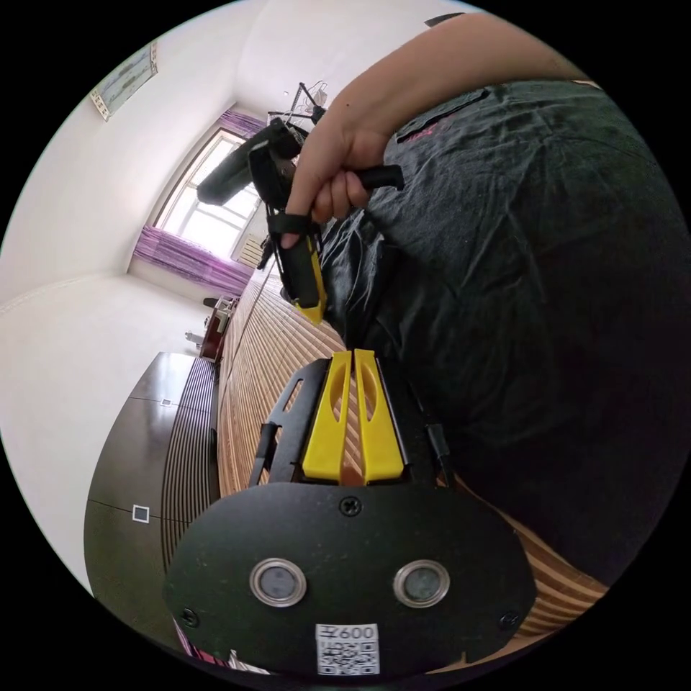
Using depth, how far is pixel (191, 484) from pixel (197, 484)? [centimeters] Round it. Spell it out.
four centimetres
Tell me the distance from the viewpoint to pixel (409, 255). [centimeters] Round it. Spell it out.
twenty-three centimetres
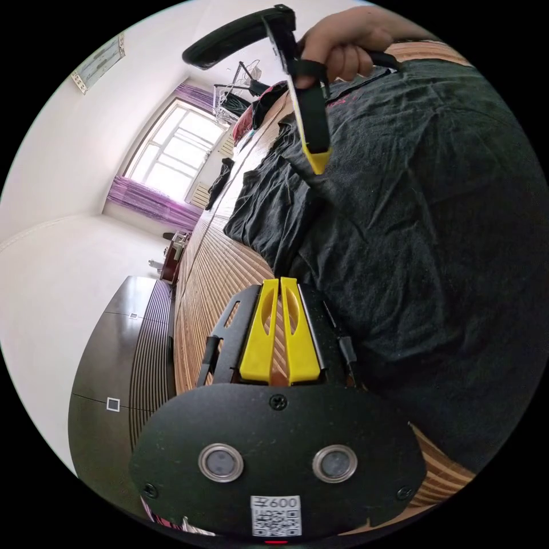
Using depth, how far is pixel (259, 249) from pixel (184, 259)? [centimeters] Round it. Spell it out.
one hundred eighty-two centimetres
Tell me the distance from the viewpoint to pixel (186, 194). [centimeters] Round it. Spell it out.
four hundred twenty-eight centimetres
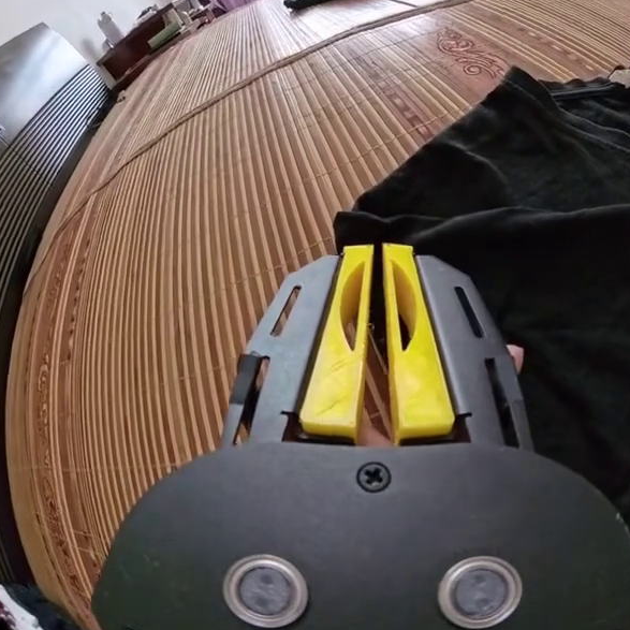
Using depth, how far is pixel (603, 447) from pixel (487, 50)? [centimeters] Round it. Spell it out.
forty-seven centimetres
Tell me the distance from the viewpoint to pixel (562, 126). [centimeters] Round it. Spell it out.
eighteen centimetres
